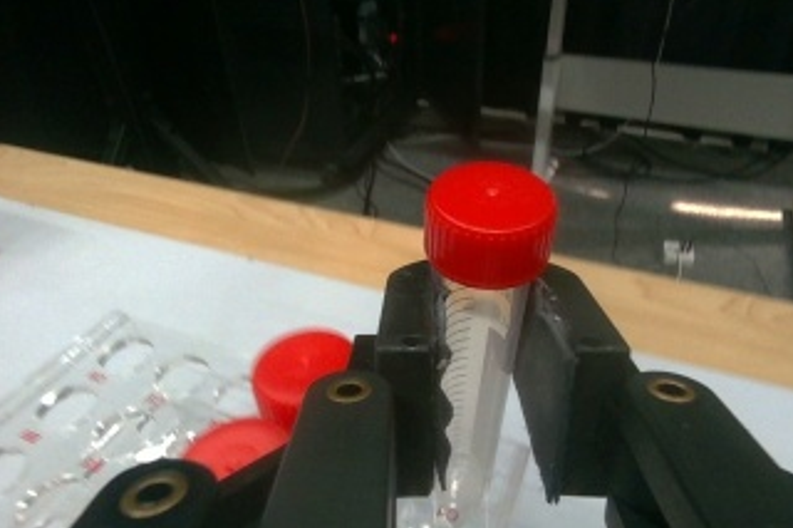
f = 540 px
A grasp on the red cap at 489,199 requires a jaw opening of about 1.7 centimetres.
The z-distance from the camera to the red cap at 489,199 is 7.4 centimetres.
